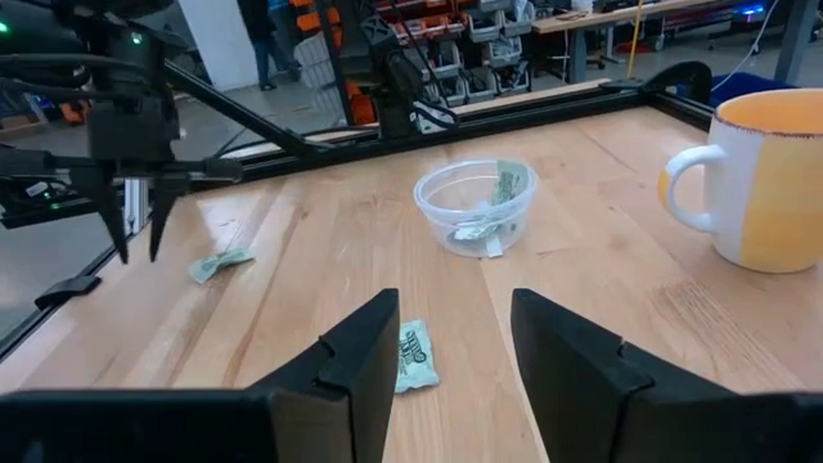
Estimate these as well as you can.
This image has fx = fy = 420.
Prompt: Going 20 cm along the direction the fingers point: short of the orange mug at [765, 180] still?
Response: nope

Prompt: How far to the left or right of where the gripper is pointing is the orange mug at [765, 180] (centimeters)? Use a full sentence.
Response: The side-to-side move that centers the gripper on the orange mug at [765, 180] is 19.7 cm to the right.

